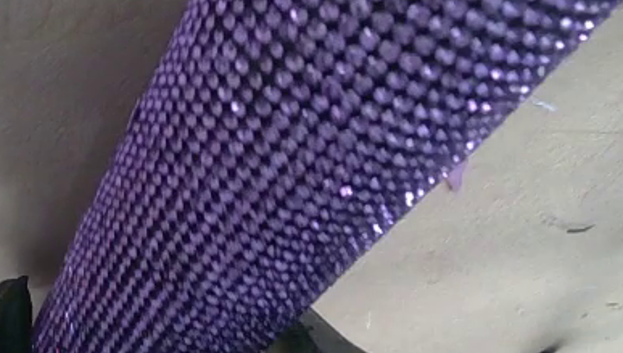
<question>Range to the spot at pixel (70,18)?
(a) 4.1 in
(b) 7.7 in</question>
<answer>a</answer>
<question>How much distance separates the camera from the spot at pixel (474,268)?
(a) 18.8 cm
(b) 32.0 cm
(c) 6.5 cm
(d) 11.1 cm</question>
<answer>a</answer>
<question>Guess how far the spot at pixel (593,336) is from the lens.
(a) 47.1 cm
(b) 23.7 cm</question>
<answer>b</answer>
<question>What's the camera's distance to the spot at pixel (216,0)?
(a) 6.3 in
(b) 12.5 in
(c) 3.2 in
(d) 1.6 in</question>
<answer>c</answer>
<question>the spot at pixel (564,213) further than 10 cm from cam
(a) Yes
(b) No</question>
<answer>a</answer>
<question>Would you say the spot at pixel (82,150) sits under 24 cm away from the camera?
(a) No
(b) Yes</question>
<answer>b</answer>
